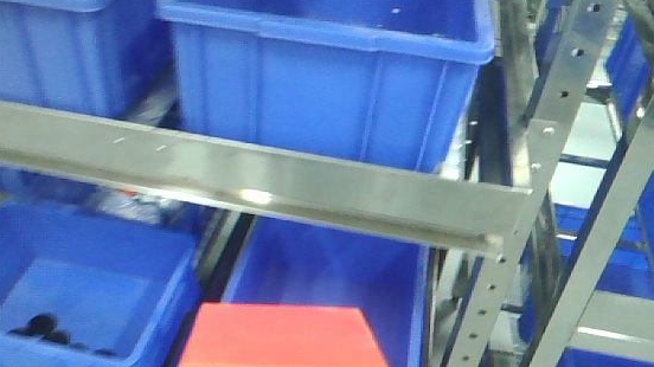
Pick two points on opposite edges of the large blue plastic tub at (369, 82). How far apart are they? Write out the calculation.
Actual span: about 33.3 cm
Edge pixels: (179, 82), (473, 82)
Span in pixels = 473 - 179 = 294 px
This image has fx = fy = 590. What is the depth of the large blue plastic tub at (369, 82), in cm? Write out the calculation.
Depth = focal length * actual span / span in pixels = 590 * 33.3 / 294 = 66.8 cm
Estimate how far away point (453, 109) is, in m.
0.621
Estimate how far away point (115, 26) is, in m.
0.704
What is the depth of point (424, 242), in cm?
73.0
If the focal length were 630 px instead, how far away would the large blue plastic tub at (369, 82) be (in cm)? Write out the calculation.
Depth = focal length * actual span / span in pixels = 630 * 33.3 / 294 = 71.4 cm
